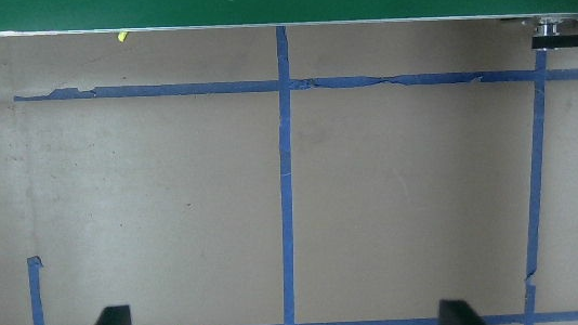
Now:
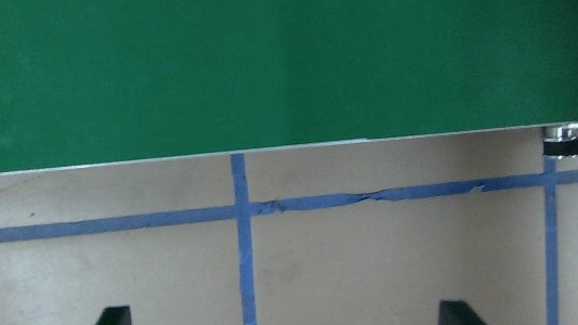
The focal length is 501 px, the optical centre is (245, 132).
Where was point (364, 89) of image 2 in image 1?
out of view
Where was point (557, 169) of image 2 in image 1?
[547, 67]
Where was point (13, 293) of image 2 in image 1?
[108, 136]
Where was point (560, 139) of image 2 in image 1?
[546, 34]
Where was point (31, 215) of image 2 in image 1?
[124, 77]
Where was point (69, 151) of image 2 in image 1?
[161, 13]
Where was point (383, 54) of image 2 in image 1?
out of view
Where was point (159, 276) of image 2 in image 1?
[217, 132]
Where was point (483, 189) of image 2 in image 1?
[481, 79]
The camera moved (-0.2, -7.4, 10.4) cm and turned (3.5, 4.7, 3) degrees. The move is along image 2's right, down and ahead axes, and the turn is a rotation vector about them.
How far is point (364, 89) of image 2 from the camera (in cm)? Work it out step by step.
In image 1: out of view, so can't triangulate
Depth ≈ 29.5 cm
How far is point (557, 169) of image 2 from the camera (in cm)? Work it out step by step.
In image 1: (547, 67)
Lens distortion: small
Without the rotation = (547, 67) rotated by (-3.5, -4.7, -3) degrees = (489, 86)
Parallax in y = 86 − 169 = -83 px
Pixels from centre = 86 − 132 = -46 px
Depth = (focal length × move down − pixels from centre × move ahead) / parallax = (501 × (-7.4) − (-46) × 10.4) / (-83) = (-3707.4 − (-478.4)) / (-83) = -3229 / (-83) = 38.9 cm
